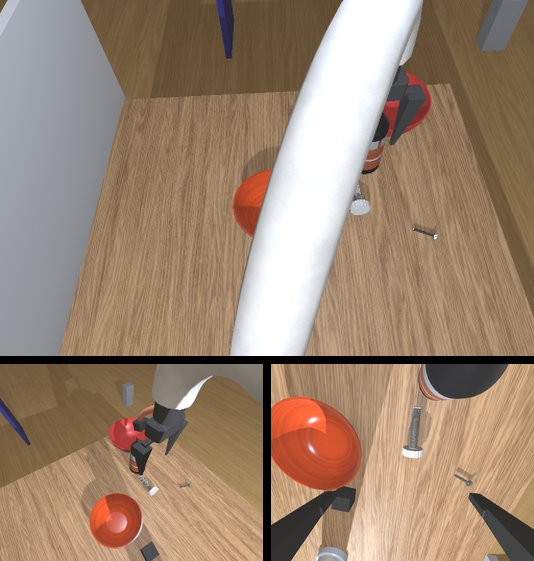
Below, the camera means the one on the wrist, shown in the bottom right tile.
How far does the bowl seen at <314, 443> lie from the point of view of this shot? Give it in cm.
About 27.4 centimeters from the camera.
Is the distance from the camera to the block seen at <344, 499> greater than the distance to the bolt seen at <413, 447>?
Yes
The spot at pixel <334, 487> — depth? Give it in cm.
Its depth is about 25.1 centimeters.
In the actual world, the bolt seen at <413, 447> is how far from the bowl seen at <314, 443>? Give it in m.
Around 0.200 meters, point to point.
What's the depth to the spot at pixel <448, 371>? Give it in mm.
Close to 103 millimeters.
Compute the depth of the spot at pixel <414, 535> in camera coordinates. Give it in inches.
14.8 inches from the camera.
